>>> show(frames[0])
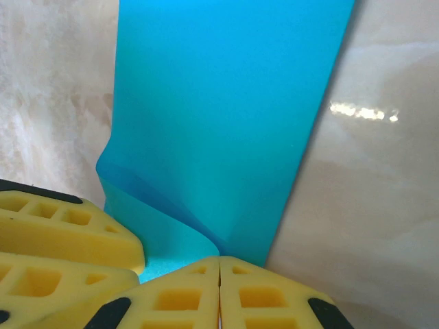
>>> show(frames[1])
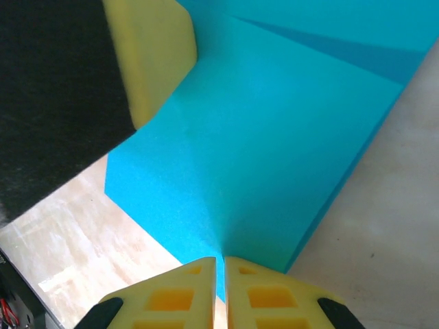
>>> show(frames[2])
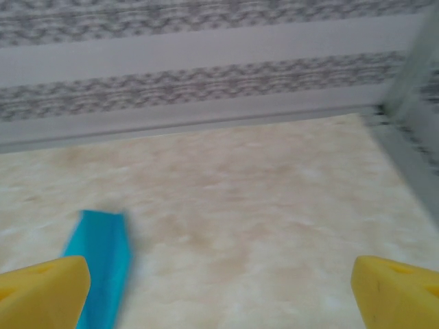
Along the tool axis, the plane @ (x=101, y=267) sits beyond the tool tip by 178 mm.
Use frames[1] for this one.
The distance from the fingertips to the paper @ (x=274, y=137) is 49 mm.
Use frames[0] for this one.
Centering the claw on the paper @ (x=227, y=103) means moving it 2 mm to the right and 54 mm up.
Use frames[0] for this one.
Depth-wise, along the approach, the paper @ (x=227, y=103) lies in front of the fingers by 15 mm.
